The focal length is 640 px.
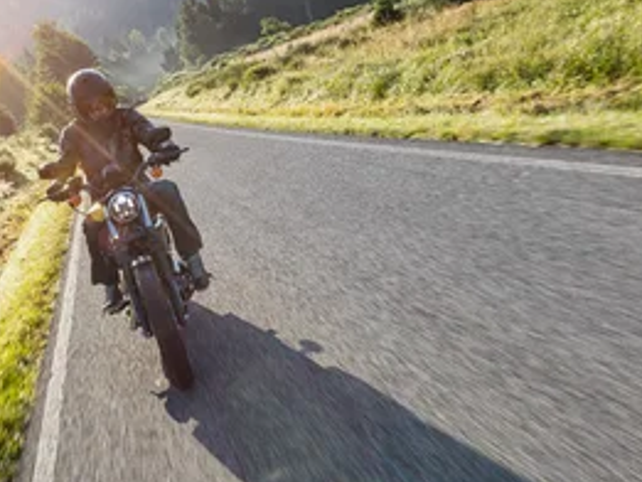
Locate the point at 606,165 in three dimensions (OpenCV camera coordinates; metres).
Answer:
(2.51, -0.63, 6.77)

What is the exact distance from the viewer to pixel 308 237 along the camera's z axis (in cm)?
703

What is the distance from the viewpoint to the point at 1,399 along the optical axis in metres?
4.79

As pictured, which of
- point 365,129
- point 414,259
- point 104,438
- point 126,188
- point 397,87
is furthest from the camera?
point 397,87

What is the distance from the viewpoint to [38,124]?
52137 mm

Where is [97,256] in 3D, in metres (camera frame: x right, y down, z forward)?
(-1.94, 0.13, 5.30)

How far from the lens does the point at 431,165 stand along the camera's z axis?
8.42m

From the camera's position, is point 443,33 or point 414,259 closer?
point 414,259

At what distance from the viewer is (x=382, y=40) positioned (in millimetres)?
23894

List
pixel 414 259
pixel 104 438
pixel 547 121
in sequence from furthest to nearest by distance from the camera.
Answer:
1. pixel 547 121
2. pixel 414 259
3. pixel 104 438

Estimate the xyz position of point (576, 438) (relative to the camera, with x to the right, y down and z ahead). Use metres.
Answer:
(1.09, 0.89, 3.06)

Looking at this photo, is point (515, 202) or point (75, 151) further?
point (515, 202)

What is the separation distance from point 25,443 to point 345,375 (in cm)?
232

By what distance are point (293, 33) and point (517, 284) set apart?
6694 cm

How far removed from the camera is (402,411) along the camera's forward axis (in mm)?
3527

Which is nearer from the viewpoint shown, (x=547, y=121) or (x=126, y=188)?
(x=126, y=188)

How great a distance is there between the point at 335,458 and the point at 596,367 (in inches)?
55.4

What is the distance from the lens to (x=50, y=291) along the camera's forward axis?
8100 mm

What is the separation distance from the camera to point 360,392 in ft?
12.5

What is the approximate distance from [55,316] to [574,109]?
7.10 metres

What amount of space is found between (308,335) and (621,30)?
8808 millimetres

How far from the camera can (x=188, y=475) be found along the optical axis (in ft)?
11.0

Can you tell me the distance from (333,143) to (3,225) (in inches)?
347
